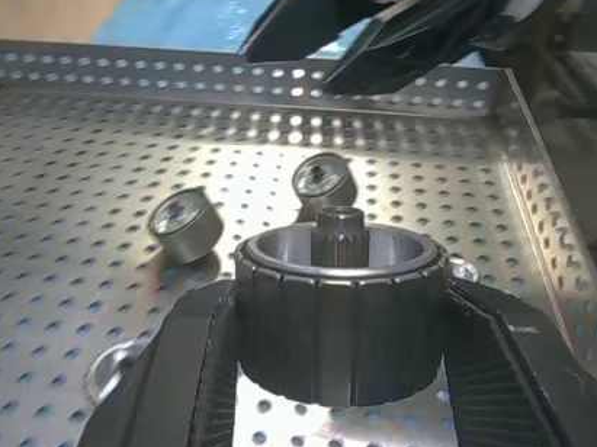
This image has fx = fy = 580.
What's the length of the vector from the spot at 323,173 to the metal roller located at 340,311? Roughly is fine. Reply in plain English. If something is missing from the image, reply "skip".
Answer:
Close to 241 millimetres.
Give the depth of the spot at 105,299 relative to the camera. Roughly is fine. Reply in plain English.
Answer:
About 271 millimetres from the camera.
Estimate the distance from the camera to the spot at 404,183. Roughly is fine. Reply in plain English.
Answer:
It's about 354 millimetres away.
